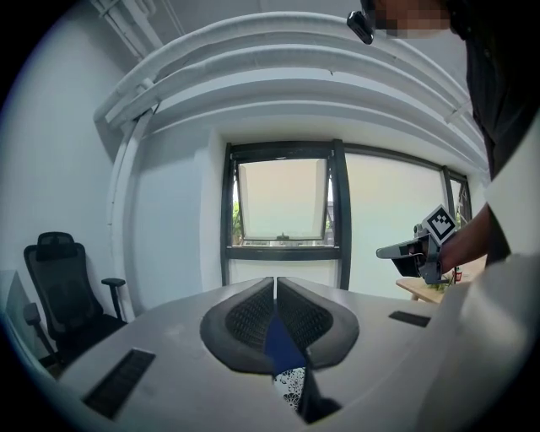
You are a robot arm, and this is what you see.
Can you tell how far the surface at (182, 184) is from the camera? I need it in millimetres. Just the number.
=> 703
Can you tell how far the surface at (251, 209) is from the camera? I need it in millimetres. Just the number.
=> 1152
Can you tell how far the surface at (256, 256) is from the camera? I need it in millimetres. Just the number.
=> 909
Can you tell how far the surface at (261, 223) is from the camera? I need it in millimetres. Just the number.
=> 1152
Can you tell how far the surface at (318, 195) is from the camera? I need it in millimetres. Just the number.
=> 1079
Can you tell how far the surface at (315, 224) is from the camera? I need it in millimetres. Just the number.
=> 1103
